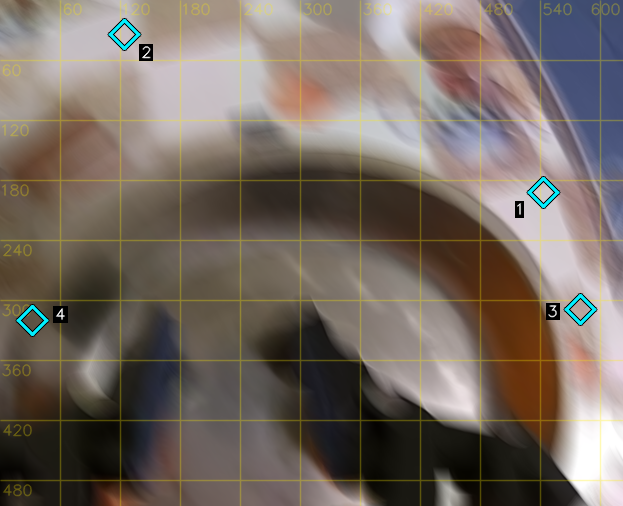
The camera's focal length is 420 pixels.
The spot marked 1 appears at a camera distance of 19 cm.
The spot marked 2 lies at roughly 20 cm from the camera.
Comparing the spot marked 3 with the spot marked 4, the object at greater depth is the spot marked 3.
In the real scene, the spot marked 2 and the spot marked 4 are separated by 17 cm, point to point.
